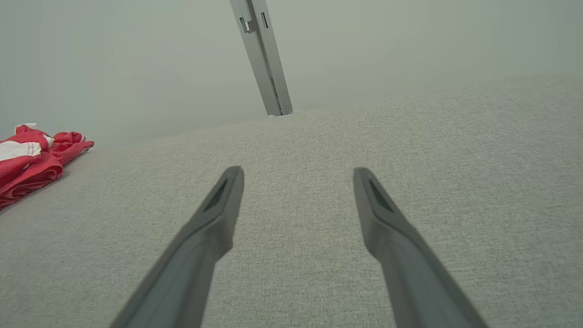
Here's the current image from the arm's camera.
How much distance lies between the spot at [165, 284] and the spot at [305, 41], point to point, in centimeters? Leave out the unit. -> 68.8
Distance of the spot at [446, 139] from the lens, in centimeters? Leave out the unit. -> 30.3
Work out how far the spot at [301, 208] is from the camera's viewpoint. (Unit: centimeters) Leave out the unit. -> 26.6
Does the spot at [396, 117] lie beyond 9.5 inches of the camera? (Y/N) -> Y.
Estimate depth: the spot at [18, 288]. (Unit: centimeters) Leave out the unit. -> 27.5
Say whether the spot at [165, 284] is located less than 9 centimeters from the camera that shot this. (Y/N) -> Y.
